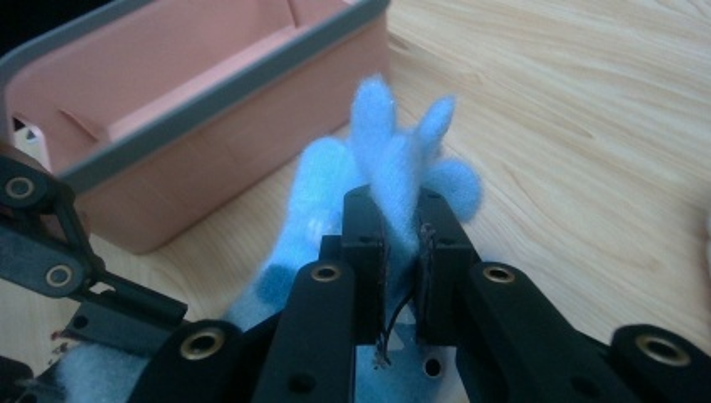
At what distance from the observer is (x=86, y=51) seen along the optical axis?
306 millimetres

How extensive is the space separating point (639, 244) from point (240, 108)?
0.239 m

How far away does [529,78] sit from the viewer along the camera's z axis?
0.286 metres

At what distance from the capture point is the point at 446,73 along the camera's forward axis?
30.8 centimetres

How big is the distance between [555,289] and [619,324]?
0.031 meters

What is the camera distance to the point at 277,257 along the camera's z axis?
95 mm

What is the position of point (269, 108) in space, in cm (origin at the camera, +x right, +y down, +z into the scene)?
(-5.5, -6.0, 23.4)

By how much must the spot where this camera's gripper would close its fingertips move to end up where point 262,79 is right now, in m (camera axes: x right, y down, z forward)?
(-0.063, -0.078, 0.102)

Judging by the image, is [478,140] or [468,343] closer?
[468,343]

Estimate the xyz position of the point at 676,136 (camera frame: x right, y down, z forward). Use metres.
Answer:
(0.205, -0.041, 0.231)

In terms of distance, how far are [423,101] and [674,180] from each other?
17.0cm

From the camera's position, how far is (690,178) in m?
0.213

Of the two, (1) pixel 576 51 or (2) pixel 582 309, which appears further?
(1) pixel 576 51

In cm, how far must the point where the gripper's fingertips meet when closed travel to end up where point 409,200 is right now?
2.6

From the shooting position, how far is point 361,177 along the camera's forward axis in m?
0.101

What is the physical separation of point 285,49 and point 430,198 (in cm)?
15.9

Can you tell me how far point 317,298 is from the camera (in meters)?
0.064

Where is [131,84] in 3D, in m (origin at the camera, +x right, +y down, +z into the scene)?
(-0.209, -0.109, 0.340)

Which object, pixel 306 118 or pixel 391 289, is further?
pixel 306 118

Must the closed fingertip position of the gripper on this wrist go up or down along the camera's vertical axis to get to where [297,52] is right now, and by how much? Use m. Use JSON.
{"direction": "up", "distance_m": 0.095}

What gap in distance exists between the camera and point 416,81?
1.013ft

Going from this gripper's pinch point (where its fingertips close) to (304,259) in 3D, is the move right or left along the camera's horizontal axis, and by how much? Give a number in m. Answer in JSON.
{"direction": "left", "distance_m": 0.022}

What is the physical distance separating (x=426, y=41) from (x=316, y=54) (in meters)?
0.156

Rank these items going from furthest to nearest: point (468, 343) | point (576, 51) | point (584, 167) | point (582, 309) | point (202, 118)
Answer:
point (576, 51), point (584, 167), point (202, 118), point (582, 309), point (468, 343)

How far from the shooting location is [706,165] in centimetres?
21.6

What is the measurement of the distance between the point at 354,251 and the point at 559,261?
0.555ft

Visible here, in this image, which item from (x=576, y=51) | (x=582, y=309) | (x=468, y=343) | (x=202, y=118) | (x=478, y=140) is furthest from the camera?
(x=576, y=51)
